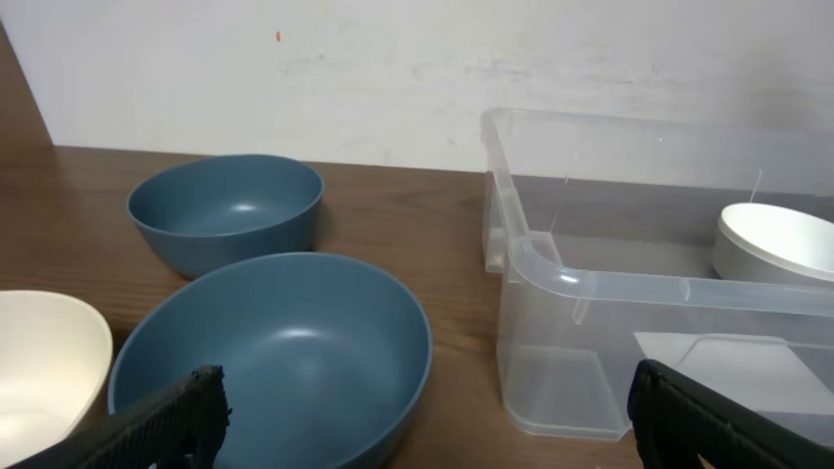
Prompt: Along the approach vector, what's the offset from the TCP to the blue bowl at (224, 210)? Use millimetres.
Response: 356 millimetres

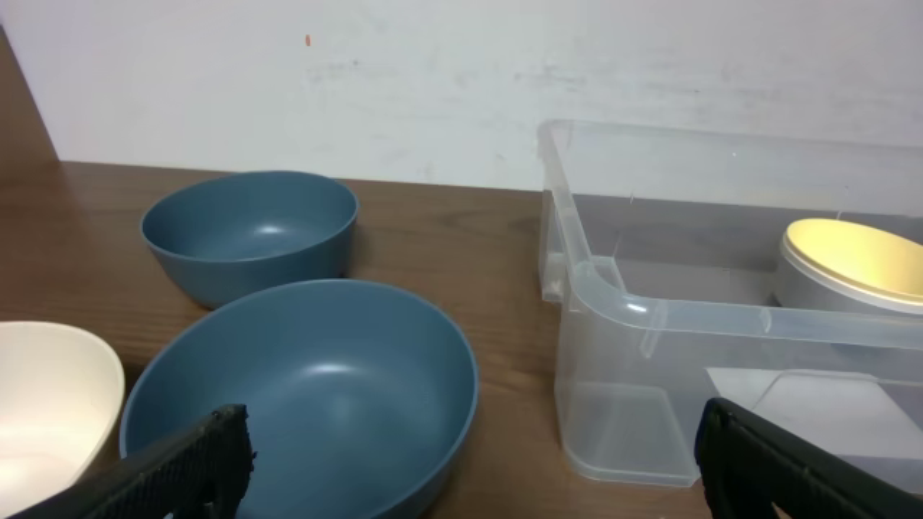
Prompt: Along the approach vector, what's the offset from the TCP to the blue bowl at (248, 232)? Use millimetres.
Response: 354 millimetres

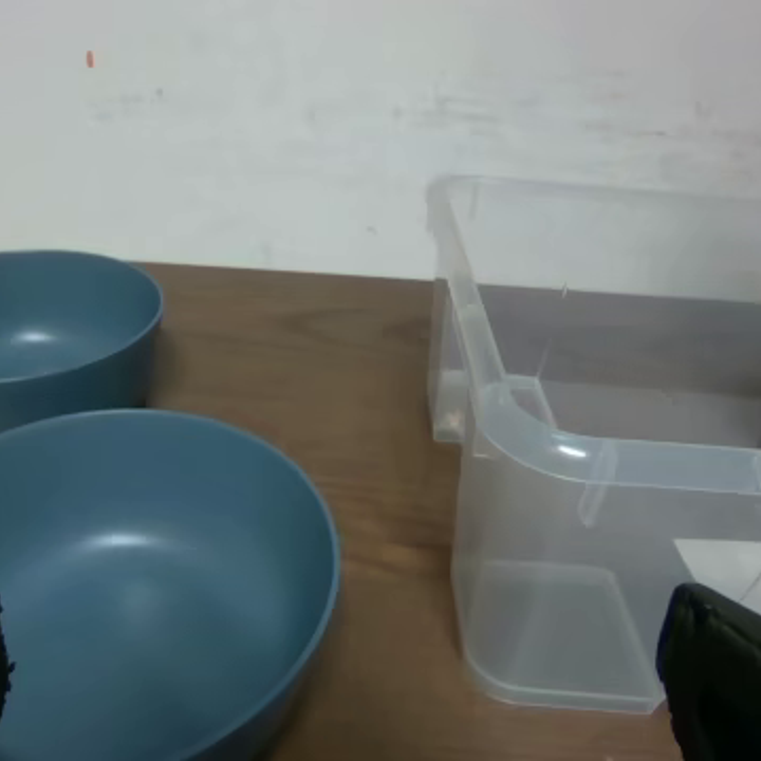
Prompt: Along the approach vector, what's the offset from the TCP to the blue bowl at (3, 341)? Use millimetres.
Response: 354 millimetres

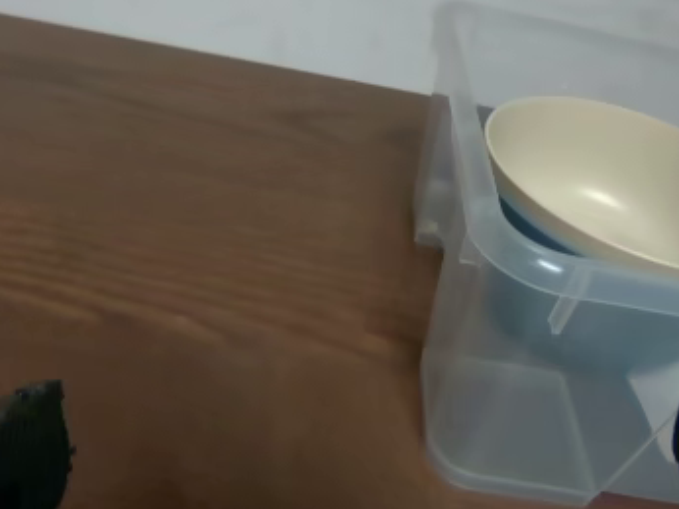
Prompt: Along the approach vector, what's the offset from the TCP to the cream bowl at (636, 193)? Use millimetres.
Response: 282 millimetres

